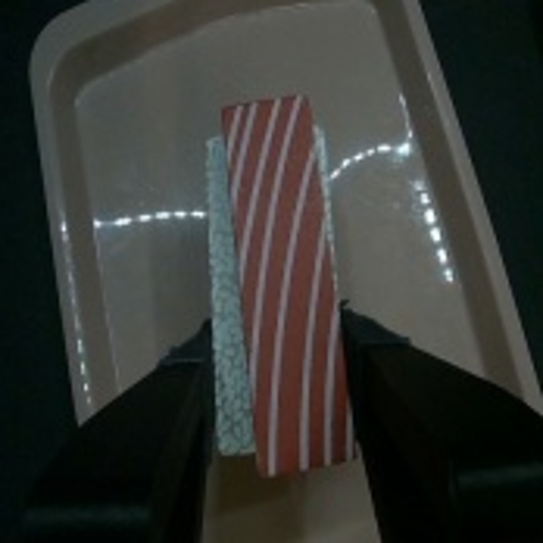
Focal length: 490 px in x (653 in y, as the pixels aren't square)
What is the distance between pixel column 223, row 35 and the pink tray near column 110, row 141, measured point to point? Roughly 56 millimeters.
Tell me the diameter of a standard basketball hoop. 18 inches (about 46 cm)
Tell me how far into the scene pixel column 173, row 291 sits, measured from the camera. 181 millimeters.
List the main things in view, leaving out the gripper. a toy salmon sushi piece, a tray
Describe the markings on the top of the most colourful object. It has pale, slightly curved stripes running along a reddish-orange surface.
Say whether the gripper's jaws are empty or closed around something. closed around something
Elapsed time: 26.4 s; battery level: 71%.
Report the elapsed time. The elapsed time is 26.4 s.
